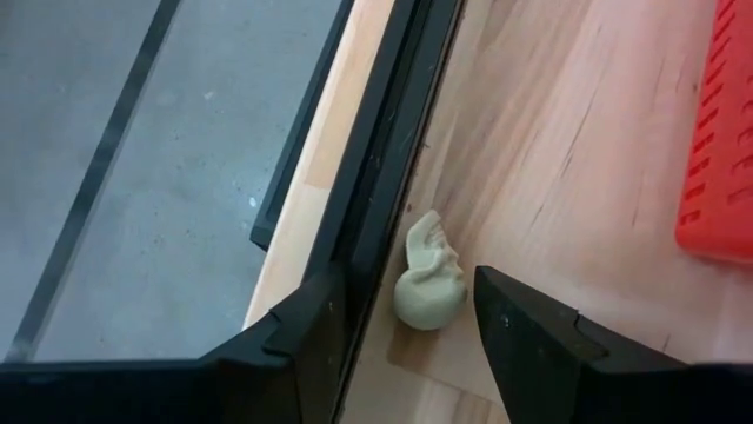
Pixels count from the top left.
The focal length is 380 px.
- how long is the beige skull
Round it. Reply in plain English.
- It measures roughly 1 inch.
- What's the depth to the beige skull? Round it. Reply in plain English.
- 4 inches or so.
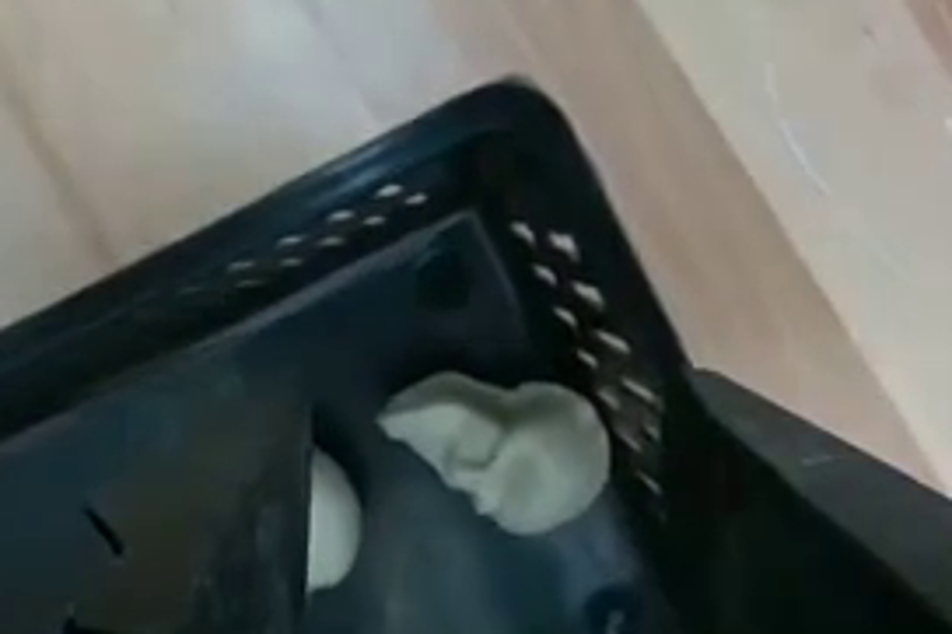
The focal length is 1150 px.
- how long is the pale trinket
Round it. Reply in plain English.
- It measures roughly 1 inch.
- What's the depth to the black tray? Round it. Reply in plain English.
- 5 inches or so.
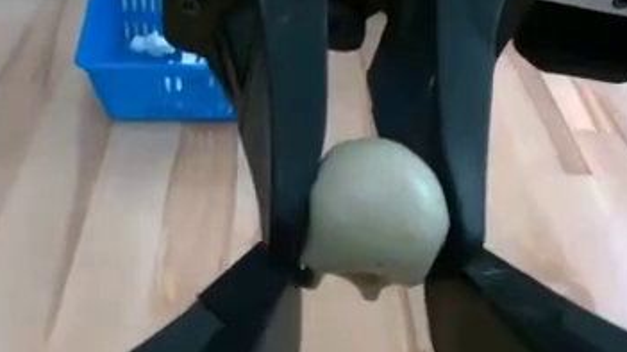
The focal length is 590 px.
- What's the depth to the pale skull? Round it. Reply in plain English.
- 3 inches or so.
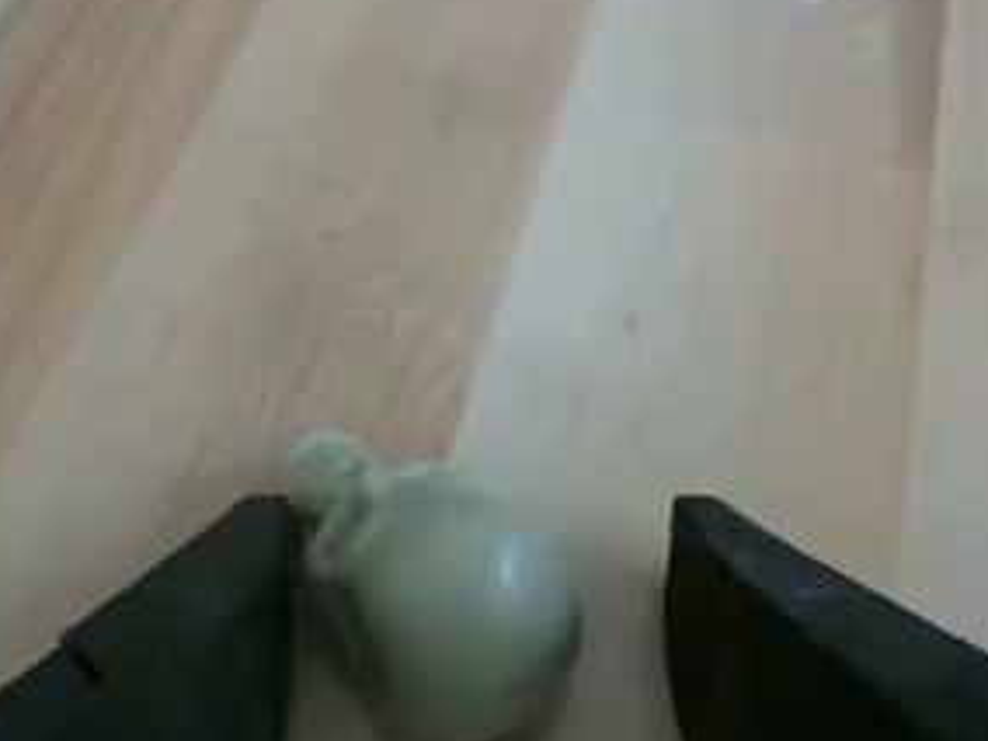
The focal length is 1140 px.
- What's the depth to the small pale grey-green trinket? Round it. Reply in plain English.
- 4 inches or so.
